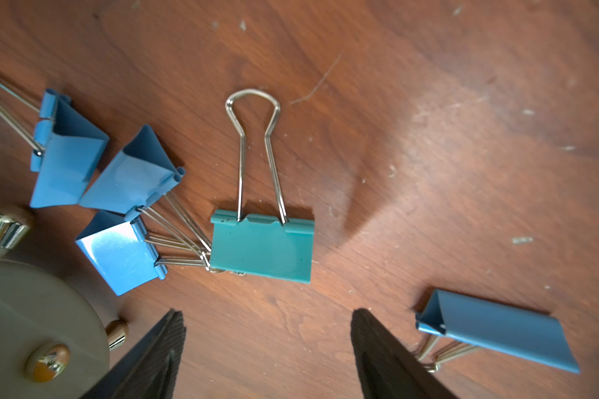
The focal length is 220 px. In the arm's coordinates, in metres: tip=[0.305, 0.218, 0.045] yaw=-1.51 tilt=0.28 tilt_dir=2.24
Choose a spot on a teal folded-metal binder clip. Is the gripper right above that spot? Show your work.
Teal folded-metal binder clip: at (260, 244)
Spot straight below the gripper: (287, 251)
Error right in the image ≈ -0.011 m
Error up in the image ≈ 0.016 m
Image right, in the arm's axes = (cos(yaw), sin(yaw)) = (cos(-1.51), sin(-1.51)) = (0.061, -0.998)
Image up, in the arm's axes = (-sin(yaw), cos(yaw)) = (0.998, 0.061)
Move = error right × image right + error up × image up = -0.011 × (0.061, -0.998) + 0.016 × (0.998, 0.061) = (0.015, 0.012) m
Target = tip + move = (0.305, 0.218) + (0.015, 0.012) = (0.320, 0.230) m
Length of the move = √(0.015² + 0.012²) = 0.019 m
Lined up (within 0.02 m)? 0.019 < 0.02, so yes
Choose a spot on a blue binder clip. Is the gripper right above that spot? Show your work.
Blue binder clip: at (74, 142)
Spot straight below the gripper: (287, 251)
Error right in the image ≈ -0.091 m
Error up in the image ≈ 0.059 m
Image right, in the arm's axes = (cos(yaw), sin(yaw)) = (cos(-1.51), sin(-1.51)) = (0.061, -0.998)
Image up, in the arm's axes = (-sin(yaw), cos(yaw)) = (0.998, 0.061)
Move = error right × image right + error up × image up = -0.091 × (0.061, -0.998) + 0.059 × (0.998, 0.061) = (0.053, 0.094) m
Target = tip + move = (0.305, 0.218) + (0.053, 0.094) = (0.358, 0.312) m
Length of the move = √(0.053² + 0.094²) = 0.108 m
Lined up (within 0.02 m)? 0.108 ≥ 0.02, so no
